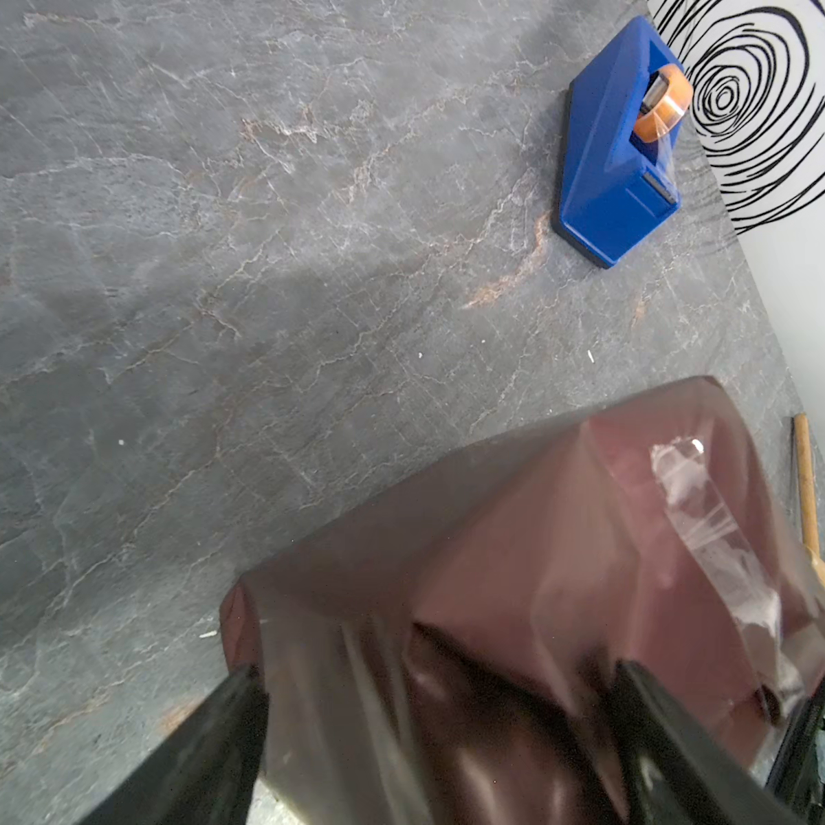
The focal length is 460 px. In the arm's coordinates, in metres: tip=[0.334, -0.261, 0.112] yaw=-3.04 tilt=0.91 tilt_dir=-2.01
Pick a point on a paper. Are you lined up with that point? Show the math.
Paper: pixel (534, 542)
Spot straight below the gripper: (439, 678)
Error right in the image ≈ 0.011 m
Error up in the image ≈ 0.025 m
Image right, in the arm's axes = (cos(yaw), sin(yaw)) = (cos(-3.04), sin(-3.04)) = (-0.995, -0.101)
Image up, in the arm's axes = (-sin(yaw), cos(yaw)) = (0.101, -0.995)
Move = error right * image right + error up * image up = 0.011 * (-0.995, -0.101) + 0.025 * (0.101, -0.995) = (-0.008, -0.026) m
Target = tip + move = (0.334, -0.261) + (-0.008, -0.026) = (0.326, -0.287) m
Distance to move = sqrt((-0.008)^2 + (-0.026)^2) = 0.027 m
Lined up (within 0.02 m)? 0.027 >= 0.02, so no
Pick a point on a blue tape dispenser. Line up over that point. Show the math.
Blue tape dispenser: pixel (614, 142)
Spot straight below the gripper: (439, 678)
Error right in the image ≈ 0.179 m
Error up in the image ≈ 0.273 m
Image right, in the arm's axes = (cos(yaw), sin(yaw)) = (cos(-3.04), sin(-3.04)) = (-0.995, -0.101)
Image up, in the arm's axes = (-sin(yaw), cos(yaw)) = (0.101, -0.995)
Move = error right * image right + error up * image up = 0.179 * (-0.995, -0.101) + 0.273 * (0.101, -0.995) = (-0.151, -0.290) m
Target = tip + move = (0.334, -0.261) + (-0.151, -0.290) = (0.183, -0.551) m
Distance to move = sqrt((-0.151)^2 + (-0.290)^2) = 0.327 m
Lined up already (within 0.02 m)? 0.327 >= 0.02, so no
